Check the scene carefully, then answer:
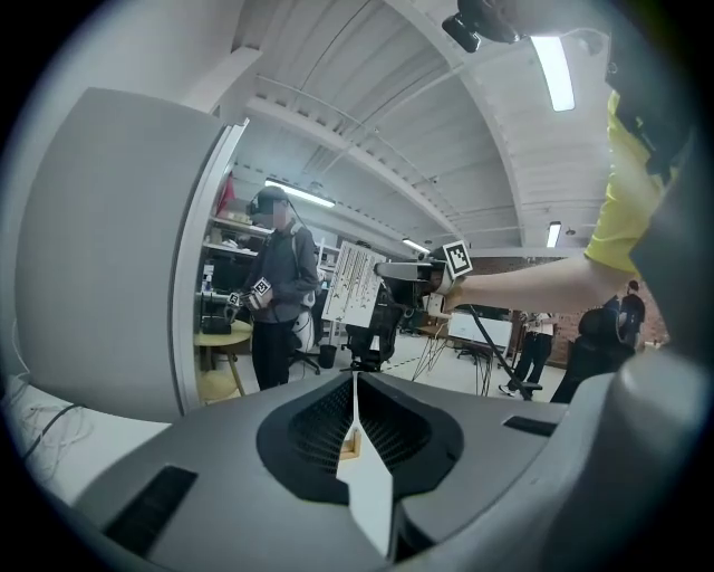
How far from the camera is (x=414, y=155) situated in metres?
1.807

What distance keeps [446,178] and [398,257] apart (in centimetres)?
286.4

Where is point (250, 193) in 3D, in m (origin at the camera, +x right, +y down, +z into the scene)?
(-1.997, -1.744, 2.623)

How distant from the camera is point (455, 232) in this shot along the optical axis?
3.542 meters

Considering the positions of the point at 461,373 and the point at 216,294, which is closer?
the point at 216,294

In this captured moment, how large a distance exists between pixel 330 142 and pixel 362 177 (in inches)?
37.24

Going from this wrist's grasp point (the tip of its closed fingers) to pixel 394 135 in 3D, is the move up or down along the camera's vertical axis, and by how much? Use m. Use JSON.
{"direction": "up", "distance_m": 1.807}

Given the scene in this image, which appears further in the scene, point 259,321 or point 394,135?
point 394,135

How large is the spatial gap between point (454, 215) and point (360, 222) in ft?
6.823

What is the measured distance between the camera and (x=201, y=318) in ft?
2.724

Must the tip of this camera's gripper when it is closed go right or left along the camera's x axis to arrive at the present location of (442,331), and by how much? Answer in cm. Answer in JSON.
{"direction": "right", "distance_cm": 102.1}

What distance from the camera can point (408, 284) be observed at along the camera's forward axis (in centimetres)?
31.1

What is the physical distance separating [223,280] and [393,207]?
334.2 centimetres

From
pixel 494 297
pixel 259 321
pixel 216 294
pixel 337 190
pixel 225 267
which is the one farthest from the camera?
pixel 337 190

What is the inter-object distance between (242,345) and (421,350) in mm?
3157

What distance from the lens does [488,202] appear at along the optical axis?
2.341 metres

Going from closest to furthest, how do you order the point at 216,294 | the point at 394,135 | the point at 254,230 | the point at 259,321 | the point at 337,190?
the point at 259,321 < the point at 394,135 < the point at 216,294 < the point at 254,230 < the point at 337,190

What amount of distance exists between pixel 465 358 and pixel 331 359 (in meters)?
2.667

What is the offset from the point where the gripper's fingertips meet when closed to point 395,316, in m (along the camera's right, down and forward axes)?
(0.417, 0.279, 1.712)

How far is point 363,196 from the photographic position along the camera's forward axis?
3.009 m

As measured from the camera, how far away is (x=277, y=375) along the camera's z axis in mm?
987

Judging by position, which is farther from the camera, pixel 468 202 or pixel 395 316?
pixel 468 202

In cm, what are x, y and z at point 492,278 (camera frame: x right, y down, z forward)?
(27.6, -1.6, 29.0)

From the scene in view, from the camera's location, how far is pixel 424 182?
2315 mm

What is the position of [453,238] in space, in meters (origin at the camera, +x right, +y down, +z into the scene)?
(2.599, -1.302, 4.100)

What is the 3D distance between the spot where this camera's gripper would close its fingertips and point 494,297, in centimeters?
32.1

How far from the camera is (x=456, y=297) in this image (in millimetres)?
309
